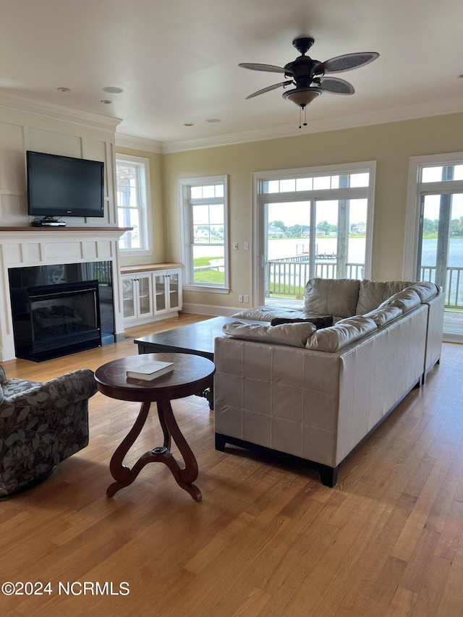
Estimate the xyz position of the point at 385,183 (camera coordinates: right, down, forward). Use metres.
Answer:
(1.97, -1.60, 5.68)

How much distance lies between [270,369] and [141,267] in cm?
474

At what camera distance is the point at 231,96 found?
4926 millimetres

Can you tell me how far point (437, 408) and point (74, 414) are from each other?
274cm

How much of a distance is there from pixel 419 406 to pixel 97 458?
249cm

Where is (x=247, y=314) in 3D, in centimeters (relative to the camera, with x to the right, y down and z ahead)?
(15, 5, 409)

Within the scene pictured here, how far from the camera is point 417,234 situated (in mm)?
5605

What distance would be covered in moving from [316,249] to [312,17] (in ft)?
11.8

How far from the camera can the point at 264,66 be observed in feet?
10.3

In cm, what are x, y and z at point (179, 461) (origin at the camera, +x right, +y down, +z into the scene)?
(-32, 93, 271)

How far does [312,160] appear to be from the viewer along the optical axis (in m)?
6.21

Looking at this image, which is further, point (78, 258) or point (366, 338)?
point (78, 258)

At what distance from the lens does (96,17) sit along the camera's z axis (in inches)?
121

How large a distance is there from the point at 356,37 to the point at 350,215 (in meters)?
2.81

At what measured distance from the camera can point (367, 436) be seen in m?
2.86

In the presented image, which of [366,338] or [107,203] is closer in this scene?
[366,338]

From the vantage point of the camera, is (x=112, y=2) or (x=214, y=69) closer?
(x=112, y=2)

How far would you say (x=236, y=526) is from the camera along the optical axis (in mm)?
2119

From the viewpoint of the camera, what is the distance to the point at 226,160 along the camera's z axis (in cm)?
705

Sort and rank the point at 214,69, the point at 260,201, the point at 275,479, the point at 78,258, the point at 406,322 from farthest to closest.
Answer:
the point at 260,201 > the point at 78,258 > the point at 214,69 > the point at 406,322 > the point at 275,479

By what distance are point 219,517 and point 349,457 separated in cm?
95

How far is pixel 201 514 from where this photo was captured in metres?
2.21

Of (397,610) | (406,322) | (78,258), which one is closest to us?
(397,610)
